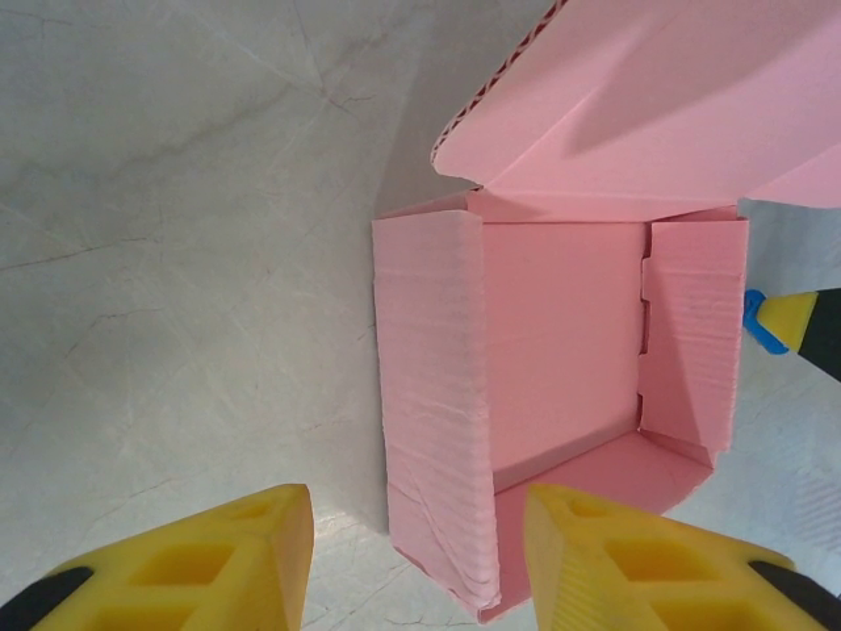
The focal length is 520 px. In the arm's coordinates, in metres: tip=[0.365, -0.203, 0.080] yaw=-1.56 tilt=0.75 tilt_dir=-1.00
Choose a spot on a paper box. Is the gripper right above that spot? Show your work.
Paper box: pixel (559, 301)
Spot straight below the gripper: (279, 435)
Gap right in the picture ≈ 0.116 m
Gap up in the picture ≈ 0.033 m
Picture right, in the arm's axes = (cos(yaw), sin(yaw)) = (cos(-1.56), sin(-1.56)) = (0.011, -1.000)
Picture up, in the arm's axes = (-sin(yaw), cos(yaw)) = (1.000, 0.011)
Move = gap right × picture right + gap up × picture up = 0.116 × (0.011, -1.000) + 0.033 × (1.000, 0.011) = (0.034, -0.116) m
Target = tip + move = (0.365, -0.203) + (0.034, -0.116) = (0.399, -0.319) m
Length of the move = √(0.034² + (-0.116)²) = 0.121 m
Lined up (within 0.02 m)? 0.121 ≥ 0.02, so no
